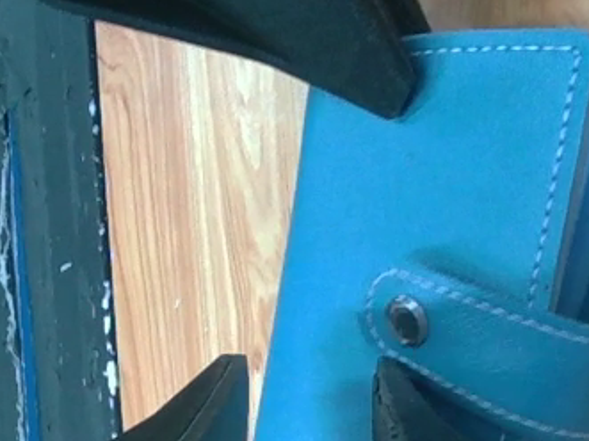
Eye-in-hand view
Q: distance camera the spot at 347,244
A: 15.8 cm
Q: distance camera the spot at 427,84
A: 14.5 cm
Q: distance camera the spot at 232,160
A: 22.2 cm
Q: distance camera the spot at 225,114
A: 22.5 cm
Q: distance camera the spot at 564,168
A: 12.3 cm
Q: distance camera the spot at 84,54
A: 29.1 cm
